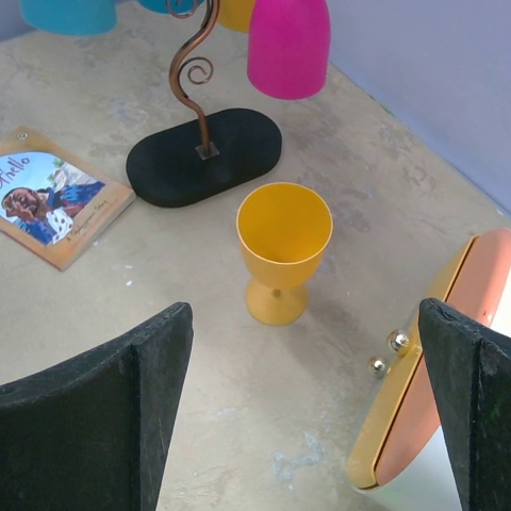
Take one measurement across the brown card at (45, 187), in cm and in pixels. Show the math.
Physical span ≈ 13.7 cm
Edges: (12, 238), (69, 152)
Span in the image = √((69 − 12)² + (238 − 152)²) = 103 px
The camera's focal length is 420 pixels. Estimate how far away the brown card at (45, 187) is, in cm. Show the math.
Distance = focal length × physical span ÷ span in the image = 420 × 13.7 ÷ 103 = 55.9 cm
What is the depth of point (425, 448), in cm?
23.3
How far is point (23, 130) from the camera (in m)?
0.570
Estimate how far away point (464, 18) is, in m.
0.525
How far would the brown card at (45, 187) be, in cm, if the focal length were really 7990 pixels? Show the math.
Distance = focal length × physical span ÷ span in the image = 7990 × 13.7 ÷ 103 = 1062.7 cm
